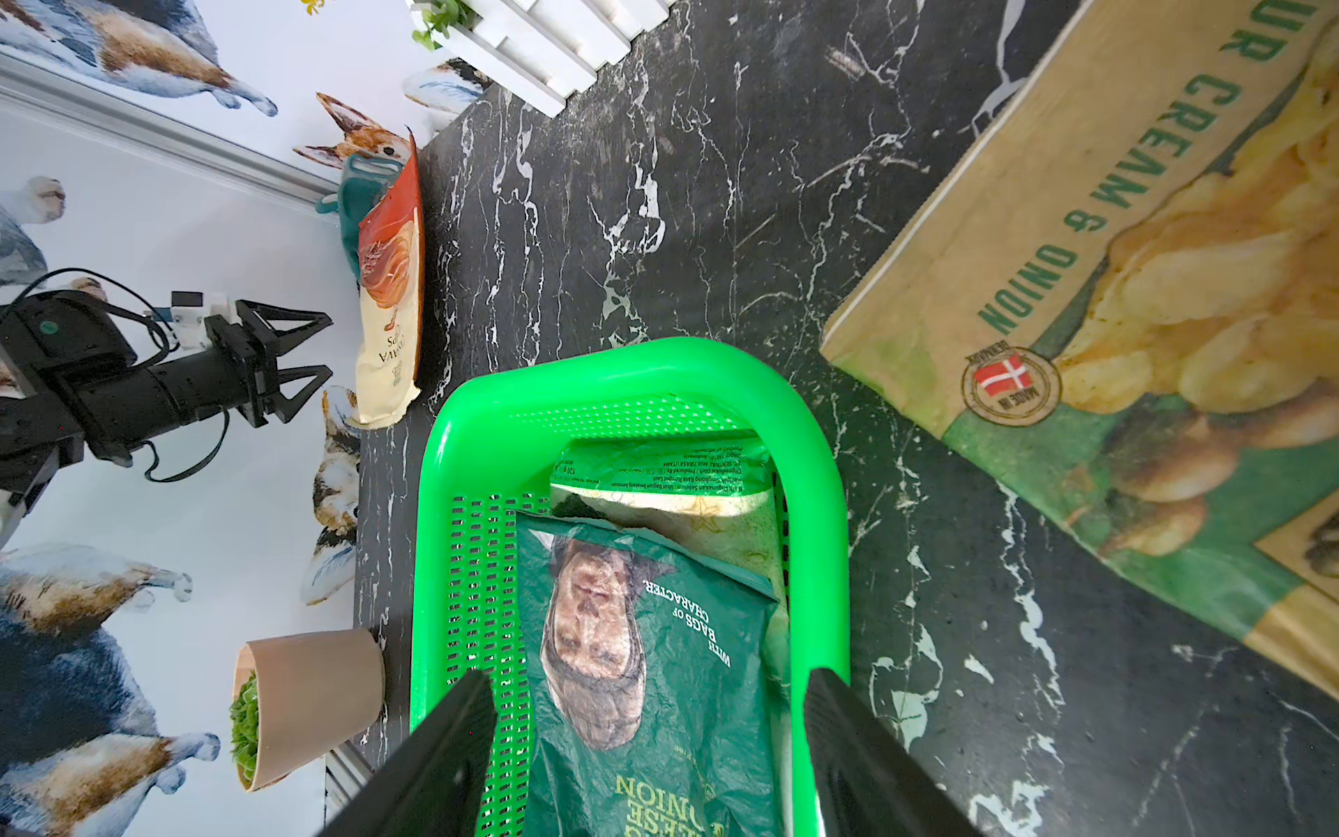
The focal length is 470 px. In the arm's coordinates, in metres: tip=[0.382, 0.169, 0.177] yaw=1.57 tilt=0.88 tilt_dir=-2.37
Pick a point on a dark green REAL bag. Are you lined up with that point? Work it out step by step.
Dark green REAL bag: pixel (644, 620)
Spot straight below the gripper: (795, 619)
Offset right in the picture ≈ -0.106 m
Offset up in the picture ≈ -0.027 m
Picture right, in the arm's axes = (cos(yaw), sin(yaw)) = (cos(1.57), sin(1.57)) = (0.001, 1.000)
Picture up, in the arm's axes = (-sin(yaw), cos(yaw)) = (-1.000, 0.001)
Move = offset right * picture right + offset up * picture up = -0.106 * (0.001, 1.000) + (-0.027) * (-1.000, 0.001) = (0.027, -0.106) m
Goal = tip + move = (0.382, 0.169) + (0.027, -0.106) = (0.409, 0.063) m
Length of the move = sqrt(0.027^2 + (-0.106)^2) = 0.109 m
Lined up (within 0.02 m)? 0.109 >= 0.02, so no
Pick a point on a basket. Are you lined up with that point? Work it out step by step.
Basket: pixel (681, 385)
Spot straight below the gripper: (795, 619)
Offset right in the picture ≈ -0.044 m
Offset up in the picture ≈ 0.076 m
Picture right, in the arm's axes = (cos(yaw), sin(yaw)) = (cos(1.57), sin(1.57)) = (0.001, 1.000)
Picture up, in the arm's axes = (-sin(yaw), cos(yaw)) = (-1.000, 0.001)
Move = offset right * picture right + offset up * picture up = -0.044 * (0.001, 1.000) + 0.076 * (-1.000, 0.001) = (-0.076, -0.044) m
Goal = tip + move = (0.382, 0.169) + (-0.076, -0.044) = (0.306, 0.125) m
Length of the move = sqrt((-0.076)^2 + (-0.044)^2) = 0.088 m
Lined up (within 0.02 m)? 0.088 >= 0.02, so no
